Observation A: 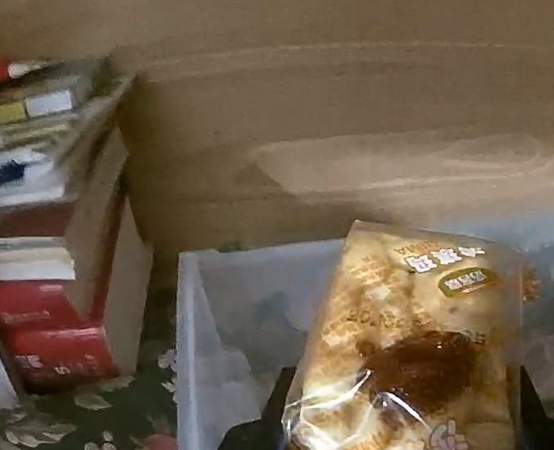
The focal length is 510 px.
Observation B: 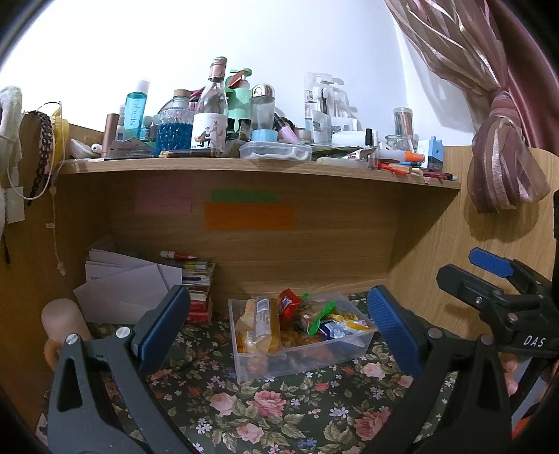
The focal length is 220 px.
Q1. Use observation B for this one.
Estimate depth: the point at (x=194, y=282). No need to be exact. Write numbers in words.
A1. Three hundred eighty-four millimetres

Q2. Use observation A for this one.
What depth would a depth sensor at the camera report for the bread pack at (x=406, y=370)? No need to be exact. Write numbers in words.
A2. Ninety-five millimetres

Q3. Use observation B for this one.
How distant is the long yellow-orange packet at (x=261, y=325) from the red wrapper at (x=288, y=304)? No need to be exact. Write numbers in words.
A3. Eighty millimetres

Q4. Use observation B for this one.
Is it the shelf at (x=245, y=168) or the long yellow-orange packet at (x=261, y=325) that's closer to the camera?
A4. The shelf

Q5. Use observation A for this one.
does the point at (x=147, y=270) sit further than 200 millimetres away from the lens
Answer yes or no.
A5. Yes

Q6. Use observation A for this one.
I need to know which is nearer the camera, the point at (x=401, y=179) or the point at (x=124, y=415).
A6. The point at (x=124, y=415)

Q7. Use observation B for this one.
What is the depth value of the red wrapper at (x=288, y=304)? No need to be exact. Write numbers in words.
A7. Three hundred sixty-two millimetres

